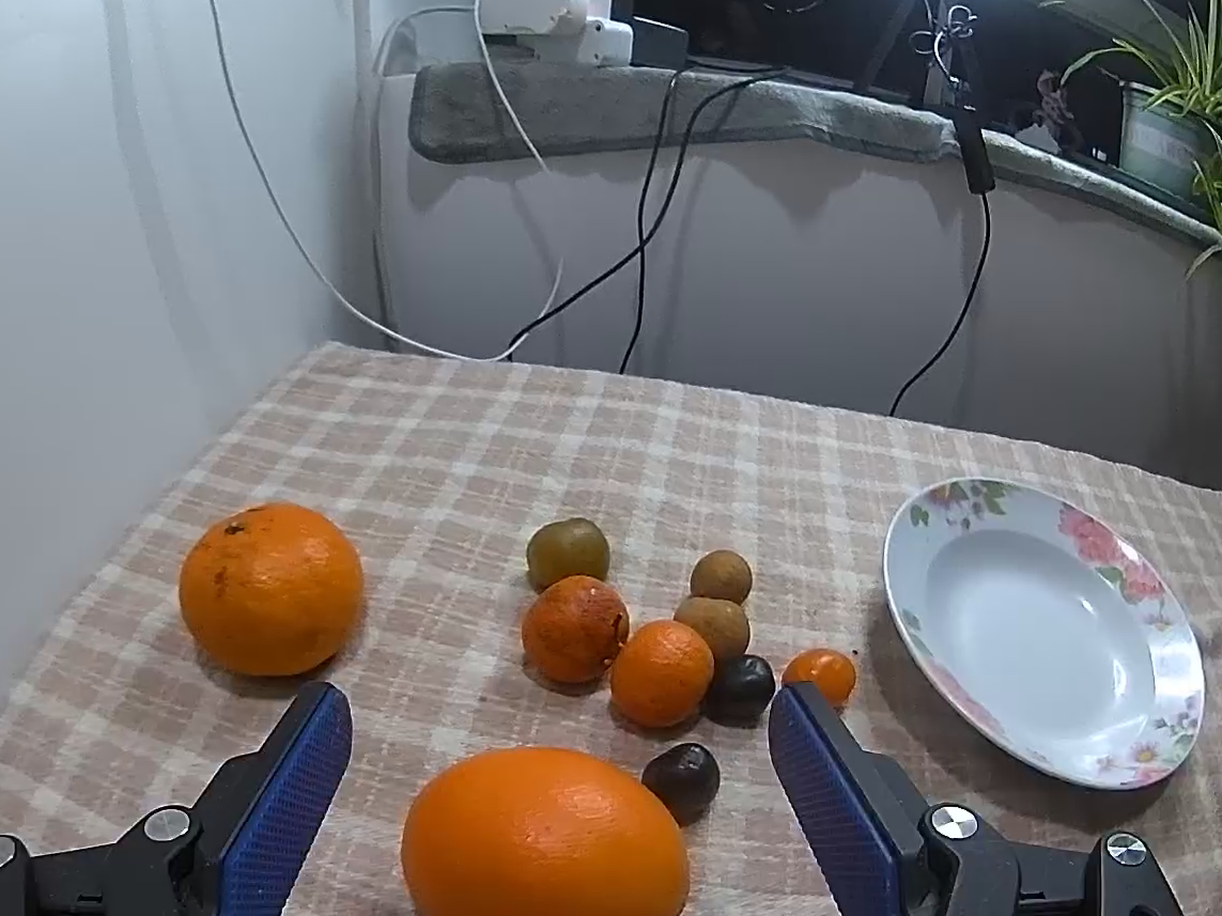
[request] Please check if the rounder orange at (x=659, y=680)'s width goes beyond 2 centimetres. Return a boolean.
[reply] True
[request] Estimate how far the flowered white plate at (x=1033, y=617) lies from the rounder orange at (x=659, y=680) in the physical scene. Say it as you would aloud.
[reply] Twenty centimetres.
